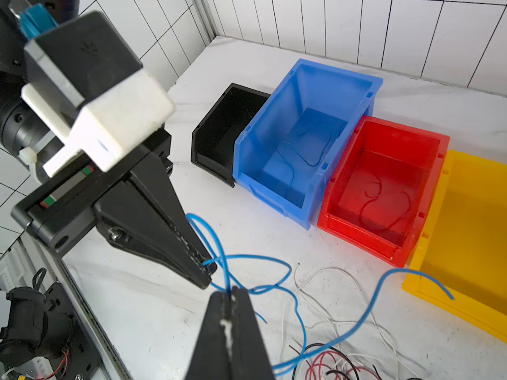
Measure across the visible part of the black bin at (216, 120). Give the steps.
True size ~ 18.5 cm
Edge pixels: (208, 171), (242, 86)
Apparent size = sqrt((242 - 208)**2 + (171 - 86)**2) = 92 px
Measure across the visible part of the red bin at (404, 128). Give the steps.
True size ~ 18.2 cm
Edge pixels: (361, 248), (401, 125)
Apparent size = sqrt((401 - 361)**2 + (248 - 125)**2) = 129 px
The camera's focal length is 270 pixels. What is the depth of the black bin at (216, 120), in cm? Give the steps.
Distance = focal length * true size / apparent size = 270 * 18.5 / 92 = 54.3 cm
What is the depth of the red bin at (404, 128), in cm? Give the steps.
Distance = focal length * true size / apparent size = 270 * 18.2 / 129 = 38.1 cm
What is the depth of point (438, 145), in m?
0.372
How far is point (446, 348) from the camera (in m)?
0.322
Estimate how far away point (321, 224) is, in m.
0.413
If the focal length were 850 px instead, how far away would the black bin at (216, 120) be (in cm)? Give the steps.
Distance = focal length * true size / apparent size = 850 * 18.5 / 92 = 170.9 cm
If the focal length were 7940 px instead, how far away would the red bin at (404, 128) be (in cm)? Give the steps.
Distance = focal length * true size / apparent size = 7940 * 18.2 / 129 = 1120.2 cm
